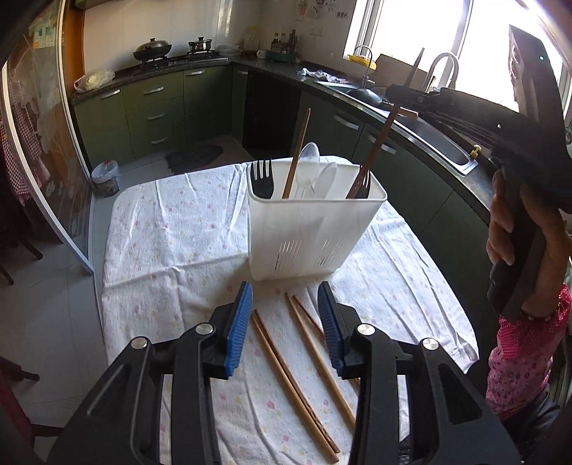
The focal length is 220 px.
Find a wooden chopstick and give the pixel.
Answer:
(297, 154)

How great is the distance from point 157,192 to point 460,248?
859 millimetres

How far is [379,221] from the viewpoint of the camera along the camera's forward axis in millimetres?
419

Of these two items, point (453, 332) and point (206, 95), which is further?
point (206, 95)

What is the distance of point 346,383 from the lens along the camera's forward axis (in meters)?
0.227

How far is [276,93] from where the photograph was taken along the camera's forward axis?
1.059 meters

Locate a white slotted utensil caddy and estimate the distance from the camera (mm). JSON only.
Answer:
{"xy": [307, 233], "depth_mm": 230}

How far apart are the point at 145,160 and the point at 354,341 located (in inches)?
78.34

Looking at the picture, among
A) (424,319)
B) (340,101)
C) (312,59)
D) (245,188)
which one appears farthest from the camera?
(312,59)

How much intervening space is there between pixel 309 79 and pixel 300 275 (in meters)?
1.073

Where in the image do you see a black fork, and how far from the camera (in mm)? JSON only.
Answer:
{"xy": [260, 179], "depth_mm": 229}

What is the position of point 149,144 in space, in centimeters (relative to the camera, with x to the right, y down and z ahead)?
(-108.9, -72.9, 143.2)

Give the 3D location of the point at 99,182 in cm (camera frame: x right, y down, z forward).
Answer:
(-134.6, -38.0, 114.5)

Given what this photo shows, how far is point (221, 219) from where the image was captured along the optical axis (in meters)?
0.367

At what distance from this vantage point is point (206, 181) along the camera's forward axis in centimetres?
42.4

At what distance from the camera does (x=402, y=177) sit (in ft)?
2.192

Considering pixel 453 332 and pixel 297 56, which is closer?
pixel 453 332

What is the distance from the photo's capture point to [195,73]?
1.203 metres

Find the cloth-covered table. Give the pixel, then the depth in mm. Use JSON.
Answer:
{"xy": [161, 229], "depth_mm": 332}

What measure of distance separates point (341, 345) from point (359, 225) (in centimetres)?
18.2

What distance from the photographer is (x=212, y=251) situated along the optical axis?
322mm
